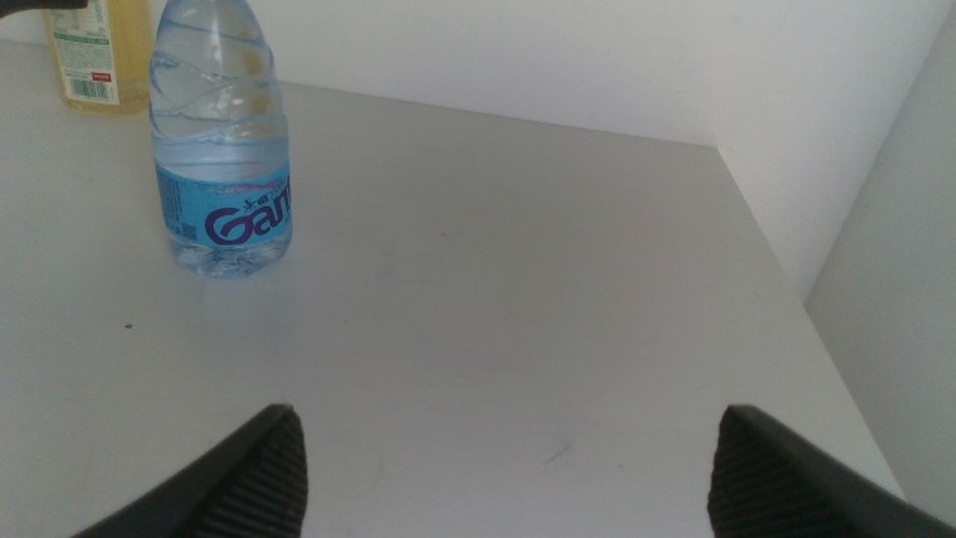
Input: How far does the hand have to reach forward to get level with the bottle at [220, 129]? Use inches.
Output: 8.7 in.
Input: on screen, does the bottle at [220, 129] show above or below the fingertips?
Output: Above.
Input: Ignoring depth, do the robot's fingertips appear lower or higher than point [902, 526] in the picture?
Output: Higher.
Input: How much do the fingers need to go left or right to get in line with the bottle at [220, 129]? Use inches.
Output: Left: 5.0 in.
